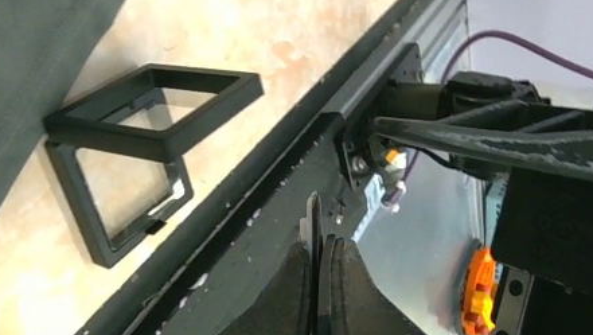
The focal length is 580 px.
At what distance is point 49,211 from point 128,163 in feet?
0.162

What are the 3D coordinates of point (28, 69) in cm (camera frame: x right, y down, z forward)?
(-11.2, -4.1, 24.8)

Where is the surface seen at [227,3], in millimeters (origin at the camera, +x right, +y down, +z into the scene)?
(-42, -101, 361)

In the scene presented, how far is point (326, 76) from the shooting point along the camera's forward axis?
0.483 m

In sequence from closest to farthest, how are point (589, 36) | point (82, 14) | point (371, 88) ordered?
point (82, 14)
point (371, 88)
point (589, 36)

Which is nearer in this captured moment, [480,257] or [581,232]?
[581,232]

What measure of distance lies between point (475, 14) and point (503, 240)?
67.8 cm

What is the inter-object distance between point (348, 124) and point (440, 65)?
0.271 m

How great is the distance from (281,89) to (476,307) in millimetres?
600

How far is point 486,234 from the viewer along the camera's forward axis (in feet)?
3.451

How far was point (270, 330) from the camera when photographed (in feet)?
0.285

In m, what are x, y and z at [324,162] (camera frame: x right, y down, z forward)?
(0.024, -0.004, 0.484)

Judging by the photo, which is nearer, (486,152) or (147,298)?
(486,152)

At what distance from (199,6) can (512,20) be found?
57.6cm

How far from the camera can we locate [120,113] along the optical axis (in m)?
0.278

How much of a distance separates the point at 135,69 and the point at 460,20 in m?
0.588

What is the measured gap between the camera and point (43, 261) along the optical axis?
26.7 centimetres

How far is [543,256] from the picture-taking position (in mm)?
184

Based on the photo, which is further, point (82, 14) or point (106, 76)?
point (106, 76)

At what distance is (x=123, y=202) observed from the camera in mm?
302

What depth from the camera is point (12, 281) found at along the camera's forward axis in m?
0.255

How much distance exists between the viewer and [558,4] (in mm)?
740

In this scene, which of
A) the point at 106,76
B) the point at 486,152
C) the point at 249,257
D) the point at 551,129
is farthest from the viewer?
the point at 249,257
